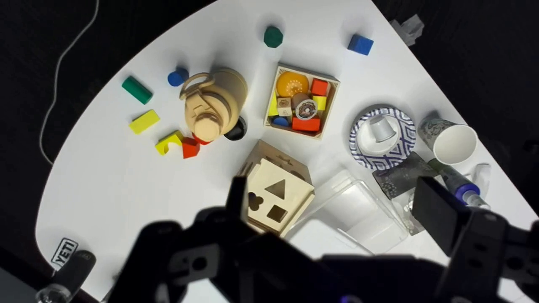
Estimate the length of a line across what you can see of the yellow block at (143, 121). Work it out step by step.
True size ≈ 6.5 cm
Opposite edges: (132, 129), (155, 114)
Apparent size = √((155 - 132)² + (129 - 114)²) = 27 px
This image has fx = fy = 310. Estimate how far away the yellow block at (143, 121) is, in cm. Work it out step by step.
Distance = focal length × true size / apparent size = 310 × 6.5 / 27 = 74.6 cm
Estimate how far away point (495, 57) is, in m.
1.419
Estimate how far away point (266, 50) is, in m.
0.665
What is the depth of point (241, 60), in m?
0.672
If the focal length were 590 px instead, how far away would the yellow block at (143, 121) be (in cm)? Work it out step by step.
Distance = focal length × true size / apparent size = 590 × 6.5 / 27 = 142.0 cm
